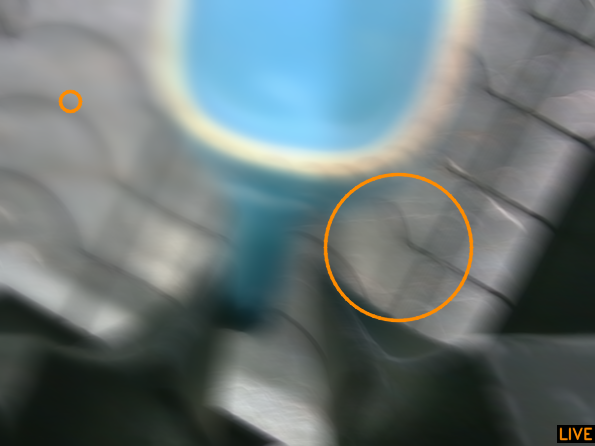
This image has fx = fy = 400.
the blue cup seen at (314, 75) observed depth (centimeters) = 7
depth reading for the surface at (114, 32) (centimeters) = 19
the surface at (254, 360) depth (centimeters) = 20
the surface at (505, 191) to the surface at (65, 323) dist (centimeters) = 22
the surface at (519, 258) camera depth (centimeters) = 19
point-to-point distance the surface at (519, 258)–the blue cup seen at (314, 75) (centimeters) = 16
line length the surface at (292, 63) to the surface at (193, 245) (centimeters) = 14
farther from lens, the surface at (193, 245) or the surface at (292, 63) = surface at (193, 245)
